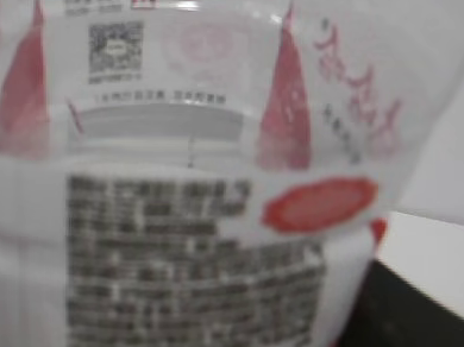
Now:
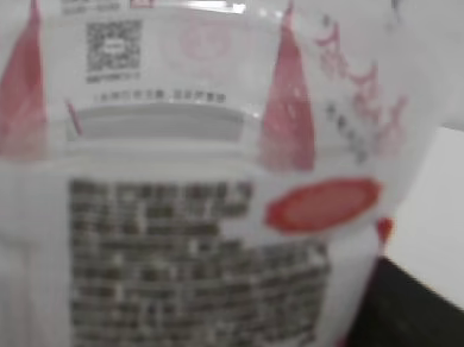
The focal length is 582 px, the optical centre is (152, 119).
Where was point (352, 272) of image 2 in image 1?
on the gripper
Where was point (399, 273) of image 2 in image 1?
on the gripper
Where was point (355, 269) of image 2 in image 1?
on the gripper
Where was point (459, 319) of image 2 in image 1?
on the gripper
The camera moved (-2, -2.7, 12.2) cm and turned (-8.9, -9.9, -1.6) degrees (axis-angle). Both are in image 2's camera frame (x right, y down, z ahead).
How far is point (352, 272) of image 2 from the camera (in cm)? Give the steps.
In image 1: it moves with the camera, so can't triangulate
Depth ≈ 9.0 cm
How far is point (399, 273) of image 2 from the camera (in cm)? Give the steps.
In image 1: it moves with the camera, so can't triangulate
Depth ≈ 9.0 cm
